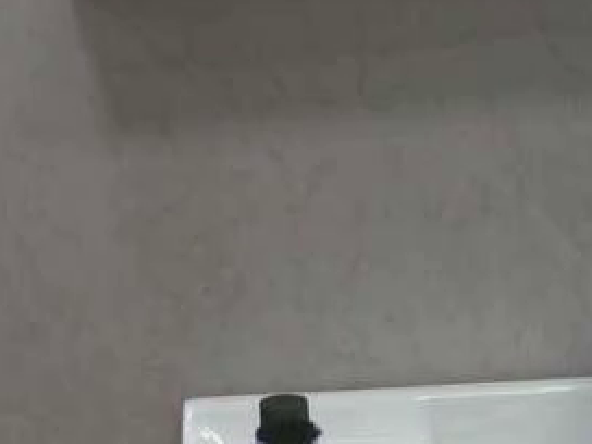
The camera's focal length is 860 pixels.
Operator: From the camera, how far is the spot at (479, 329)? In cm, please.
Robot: 77.4
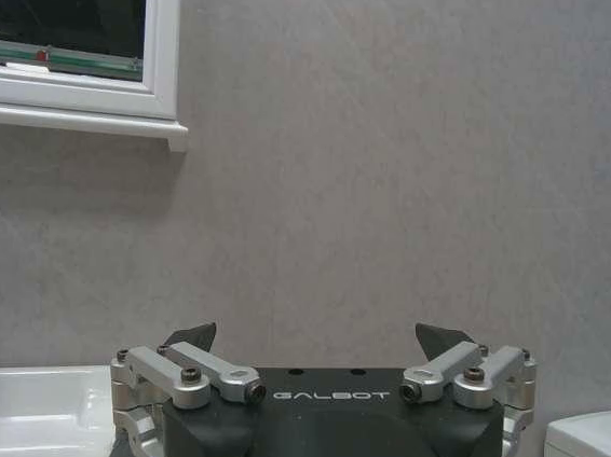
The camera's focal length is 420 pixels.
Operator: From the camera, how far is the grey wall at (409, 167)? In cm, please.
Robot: 85.6
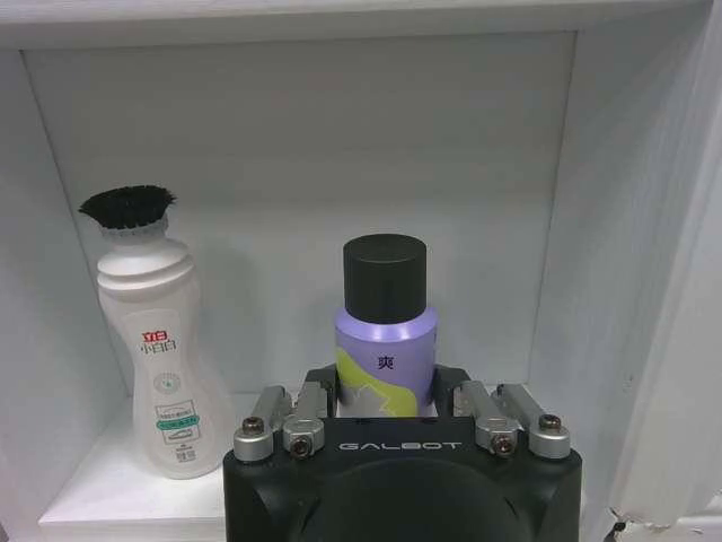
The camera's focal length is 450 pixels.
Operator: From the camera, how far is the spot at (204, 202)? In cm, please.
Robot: 24.5
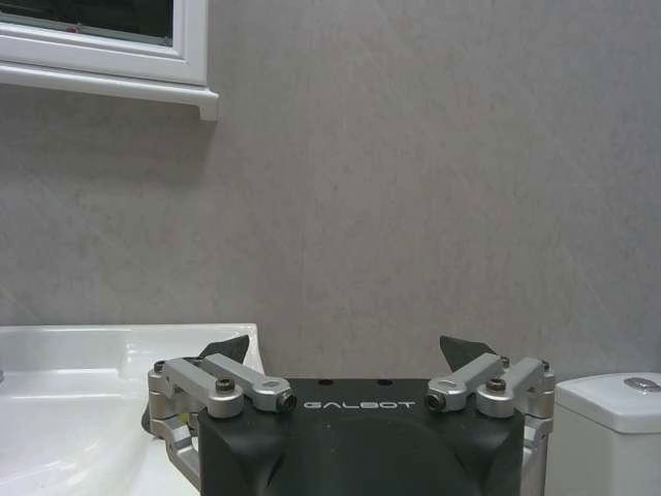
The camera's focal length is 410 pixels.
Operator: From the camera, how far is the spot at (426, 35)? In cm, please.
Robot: 81.7
